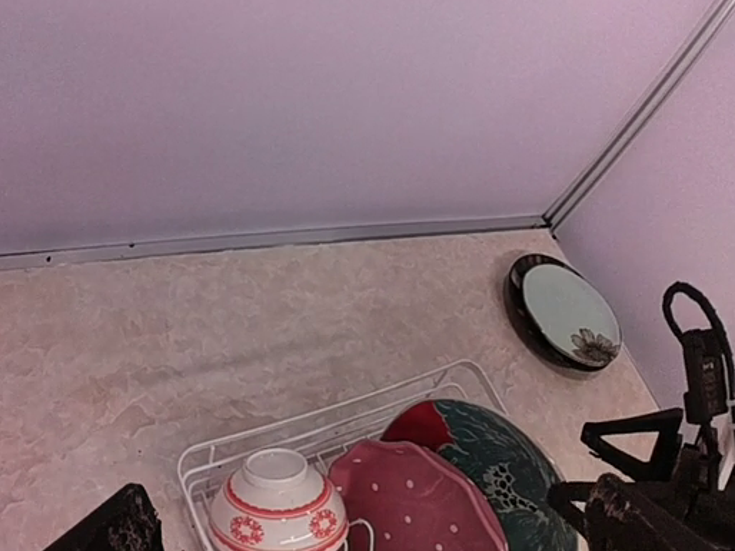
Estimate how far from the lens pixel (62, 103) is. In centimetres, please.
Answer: Approximately 38.3 centimetres
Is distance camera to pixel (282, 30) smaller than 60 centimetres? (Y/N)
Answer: Y
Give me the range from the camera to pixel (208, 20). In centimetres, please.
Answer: Approximately 38.7 centimetres
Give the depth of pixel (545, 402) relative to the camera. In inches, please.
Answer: Approximately 26.0 inches
